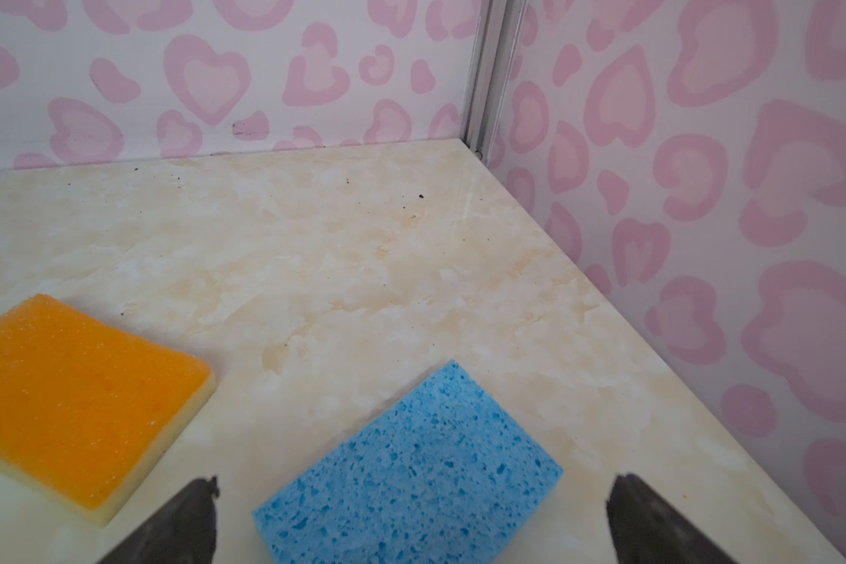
Operator: Camera's-eye view: which sideways move, left or right, would risk hitting the orange sponge located at [63, 397]?
Robot: left
Operator: Going to the blue sponge located at [393, 521] after the orange sponge located at [63, 397], would the gripper head left or right?
Robot: right
